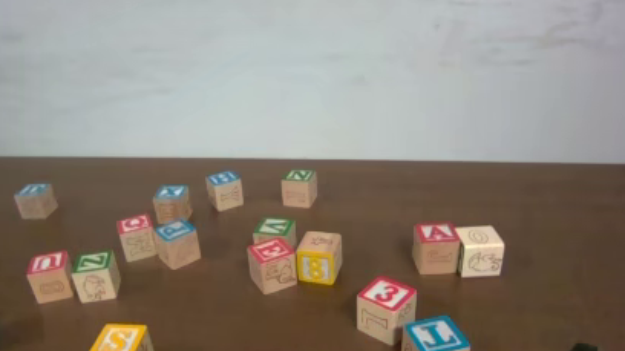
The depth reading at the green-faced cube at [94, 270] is 0.406 meters.
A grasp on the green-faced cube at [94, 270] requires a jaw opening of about 0.035 meters.
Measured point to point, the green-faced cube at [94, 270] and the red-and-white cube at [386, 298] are 0.232 meters apart.
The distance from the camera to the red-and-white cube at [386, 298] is 0.338 meters.
